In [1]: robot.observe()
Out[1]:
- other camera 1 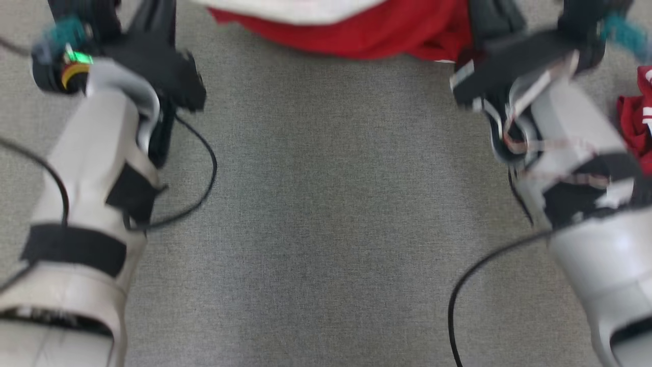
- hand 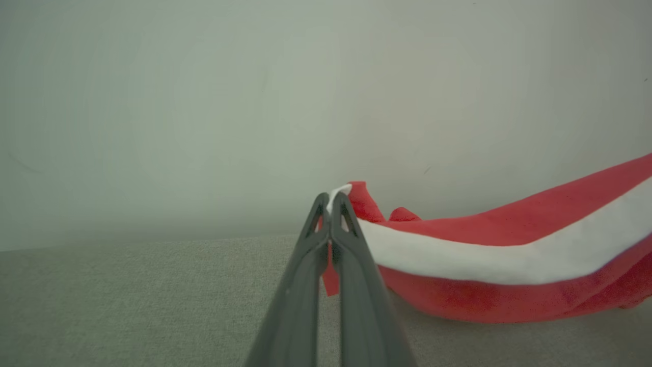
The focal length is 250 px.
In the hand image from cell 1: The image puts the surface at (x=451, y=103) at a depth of thirty-four centimetres.
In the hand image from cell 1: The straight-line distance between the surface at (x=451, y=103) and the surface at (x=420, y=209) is nineteen centimetres.
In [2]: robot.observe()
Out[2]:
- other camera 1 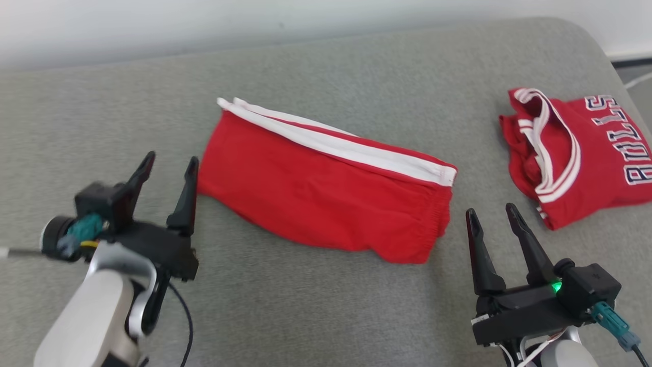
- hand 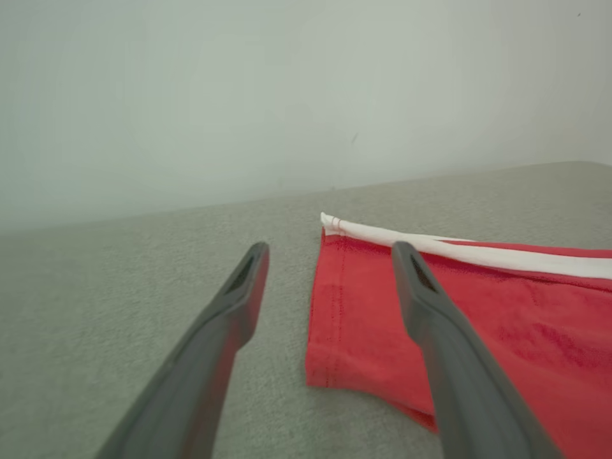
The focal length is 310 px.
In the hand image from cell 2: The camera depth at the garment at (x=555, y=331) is eighteen centimetres.
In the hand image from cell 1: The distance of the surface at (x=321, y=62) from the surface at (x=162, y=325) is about twenty-eight centimetres.
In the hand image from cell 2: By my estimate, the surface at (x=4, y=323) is nineteen centimetres from the camera.
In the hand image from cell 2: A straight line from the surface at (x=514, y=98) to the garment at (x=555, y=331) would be forty-nine centimetres long.
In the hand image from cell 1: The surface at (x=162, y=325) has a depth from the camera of seventeen centimetres.
